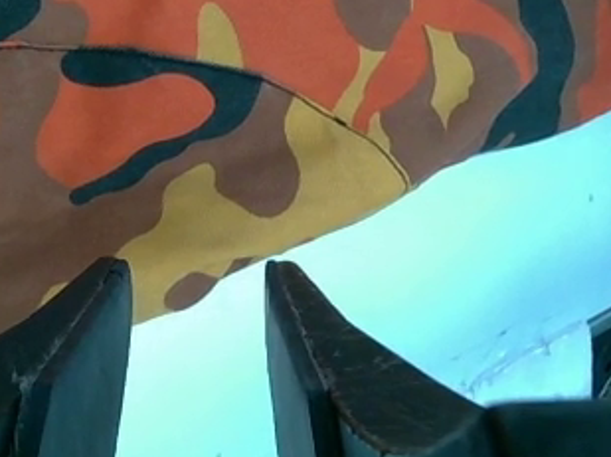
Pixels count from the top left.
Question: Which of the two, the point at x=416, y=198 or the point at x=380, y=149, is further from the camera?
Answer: The point at x=416, y=198, by depth.

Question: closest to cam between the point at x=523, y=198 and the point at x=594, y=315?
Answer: The point at x=523, y=198 is in front.

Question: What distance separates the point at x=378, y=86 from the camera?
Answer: Close to 28.3 cm.

